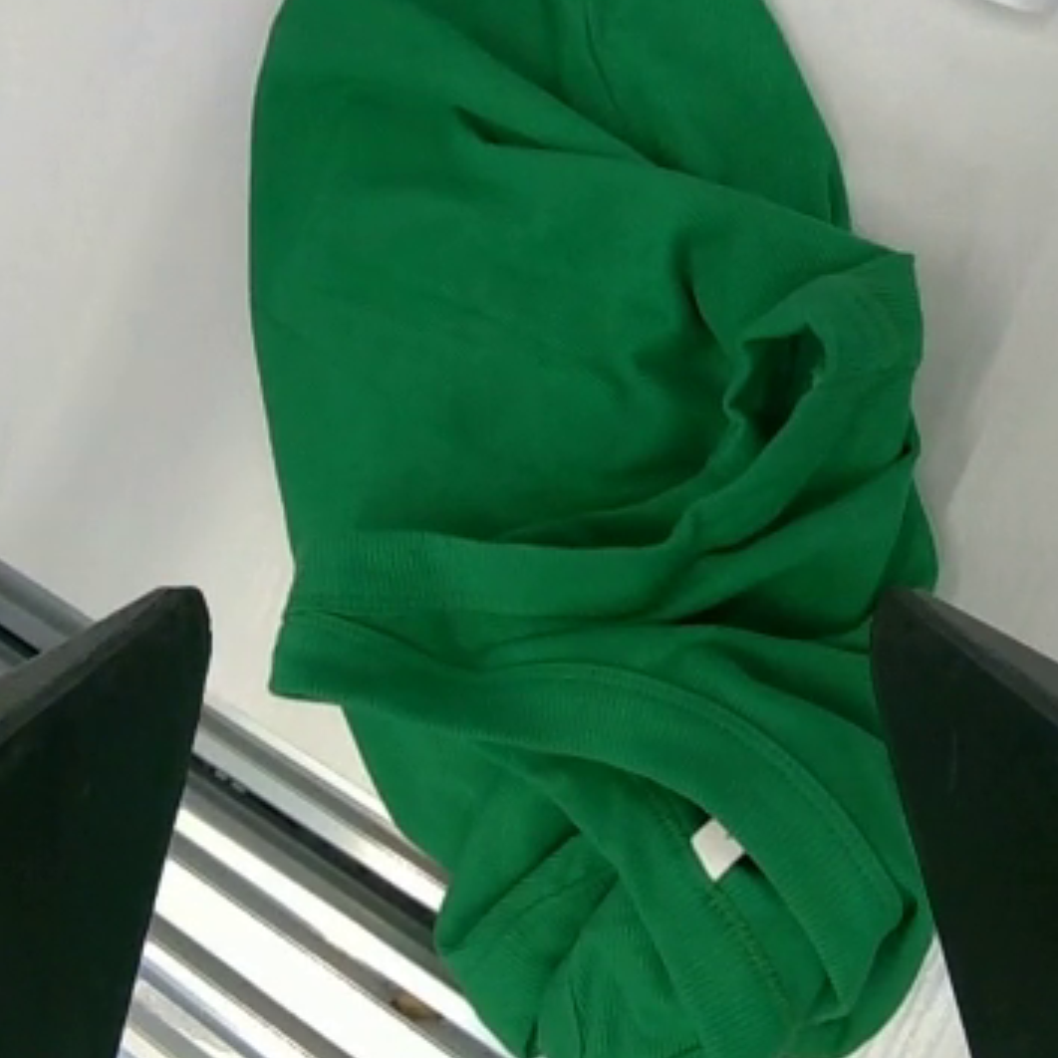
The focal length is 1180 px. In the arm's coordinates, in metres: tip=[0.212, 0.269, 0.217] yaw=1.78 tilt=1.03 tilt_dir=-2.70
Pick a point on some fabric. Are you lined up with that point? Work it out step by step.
Fabric: at (587, 351)
Going straight down, the gripper lands at: (784, 609)
Offset right in the picture: about -0.055 m
Offset up in the picture: about 0.074 m
Picture right, in the arm's axes = (cos(yaw), sin(yaw)) = (cos(1.78), sin(1.78)) = (-0.208, 0.978)
Picture up, in the arm's axes = (-sin(yaw), cos(yaw)) = (-0.978, -0.208)
Move = offset right * picture right + offset up * picture up = -0.055 * (-0.208, 0.978) + 0.074 * (-0.978, -0.208) = (-0.061, -0.069) m
New position = tip + move = (0.212, 0.269) + (-0.061, -0.069) = (0.151, 0.200) m
Distance to move = sqrt((-0.061)^2 + (-0.069)^2) = 0.092 m
Lined up (within 0.02 m)? 0.092 >= 0.02, so no
